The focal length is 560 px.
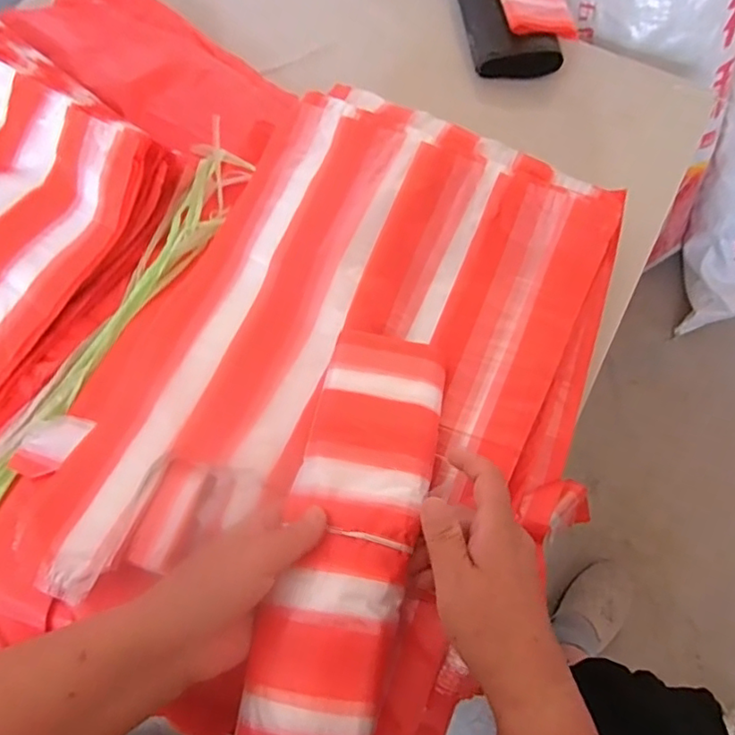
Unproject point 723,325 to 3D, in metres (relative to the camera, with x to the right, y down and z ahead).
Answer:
(0.629, -0.072, 0.962)

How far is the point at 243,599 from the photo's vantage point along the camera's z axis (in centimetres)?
32.7

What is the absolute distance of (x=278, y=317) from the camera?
479 mm

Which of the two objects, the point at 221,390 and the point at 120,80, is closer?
the point at 221,390

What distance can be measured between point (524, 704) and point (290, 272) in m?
0.361

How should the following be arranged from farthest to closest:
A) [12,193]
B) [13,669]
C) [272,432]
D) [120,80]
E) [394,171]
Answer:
1. [120,80]
2. [12,193]
3. [394,171]
4. [272,432]
5. [13,669]

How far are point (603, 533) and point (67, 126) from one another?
87.4 cm

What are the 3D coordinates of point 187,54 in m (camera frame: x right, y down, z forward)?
(-0.186, -0.324, 0.642)

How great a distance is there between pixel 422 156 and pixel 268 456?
279 mm

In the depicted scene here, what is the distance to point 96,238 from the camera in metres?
0.516

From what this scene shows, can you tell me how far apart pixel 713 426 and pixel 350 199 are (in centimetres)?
76.2

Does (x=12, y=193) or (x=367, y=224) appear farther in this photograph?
(x=12, y=193)

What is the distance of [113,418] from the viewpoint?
46.0cm

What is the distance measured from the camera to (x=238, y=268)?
0.501 m

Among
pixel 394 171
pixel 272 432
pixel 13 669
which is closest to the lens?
pixel 13 669

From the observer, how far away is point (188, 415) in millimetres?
453

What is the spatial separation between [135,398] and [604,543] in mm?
746

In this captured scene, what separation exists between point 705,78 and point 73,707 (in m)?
0.898

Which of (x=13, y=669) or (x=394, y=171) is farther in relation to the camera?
(x=394, y=171)

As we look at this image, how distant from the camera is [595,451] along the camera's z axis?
92.7cm

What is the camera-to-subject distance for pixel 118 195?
0.512 meters

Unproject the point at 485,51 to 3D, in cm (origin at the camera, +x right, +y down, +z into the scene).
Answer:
(13.3, -34.4, 65.1)

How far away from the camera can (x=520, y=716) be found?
0.900ft
